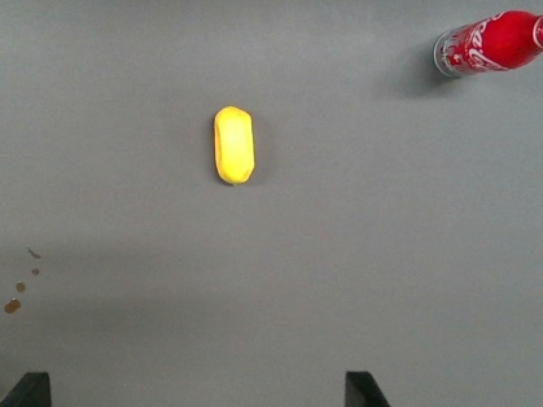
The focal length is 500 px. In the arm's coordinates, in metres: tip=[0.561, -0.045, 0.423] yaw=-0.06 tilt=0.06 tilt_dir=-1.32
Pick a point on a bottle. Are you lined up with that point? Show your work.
Bottle: at (507, 40)
Spot straight below the gripper: (210, 189)
Offset right in the picture ≈ 0.257 m
Offset up in the picture ≈ 0.142 m
Picture right, in the arm's axes = (cos(yaw), sin(yaw)) = (cos(-0.06), sin(-0.06)) = (0.998, -0.060)
Picture up, in the arm's axes = (-sin(yaw), cos(yaw)) = (0.060, 0.998)
Move = offset right × picture right + offset up × picture up = 0.257 × (0.998, -0.060) + 0.142 × (0.060, 0.998) = (0.265, 0.126) m
Target = tip + move = (0.561, -0.045) + (0.265, 0.126) = (0.826, 0.081) m
Length of the move = √(0.265² + 0.126²) = 0.293 m
Lined up (within 0.02 m)? 0.293 ≥ 0.02, so no
